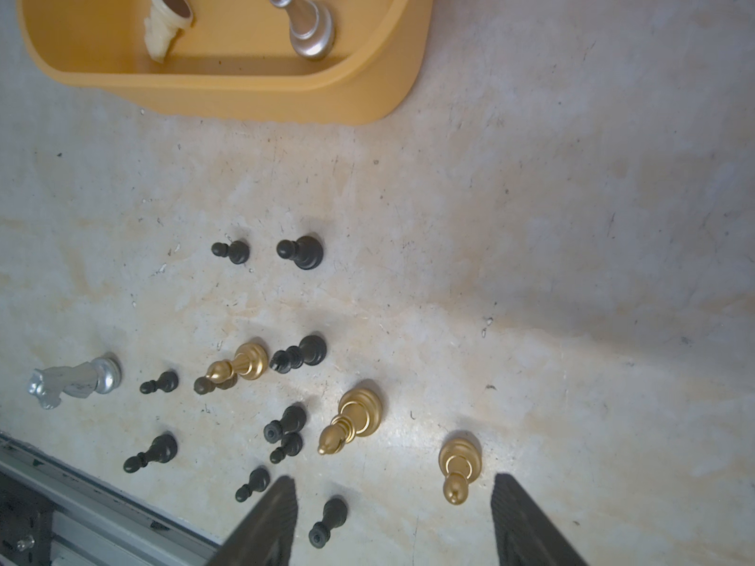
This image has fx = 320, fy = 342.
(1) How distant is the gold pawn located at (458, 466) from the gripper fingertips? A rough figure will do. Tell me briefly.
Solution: roughly 0.10 m
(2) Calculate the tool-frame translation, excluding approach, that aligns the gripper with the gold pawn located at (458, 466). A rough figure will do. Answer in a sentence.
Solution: Shift 0.03 m to the right and 0.08 m down.
